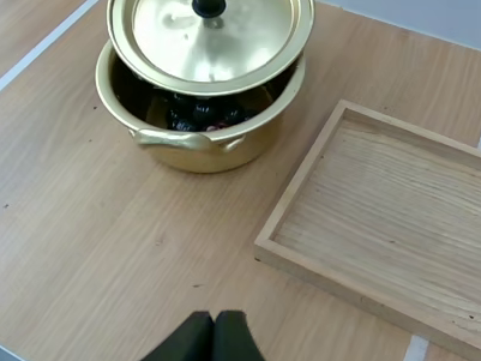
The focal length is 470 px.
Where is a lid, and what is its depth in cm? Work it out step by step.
Pixel: (209, 11)
Endpoints: (108, 13), (313, 13)
Apparent size = 313 − 108 = 205 px
Actual size ≈ 16.1 cm
Depth = focal length × actual size ÷ apparent size = 470 × 16.1 ÷ 205 = 36.9 cm
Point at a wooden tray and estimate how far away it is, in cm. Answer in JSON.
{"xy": [458, 230], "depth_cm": 35.8}
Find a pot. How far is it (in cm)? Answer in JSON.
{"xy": [200, 143], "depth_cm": 32.3}
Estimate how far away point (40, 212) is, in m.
0.382
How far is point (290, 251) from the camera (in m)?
0.335
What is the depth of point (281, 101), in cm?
34.9
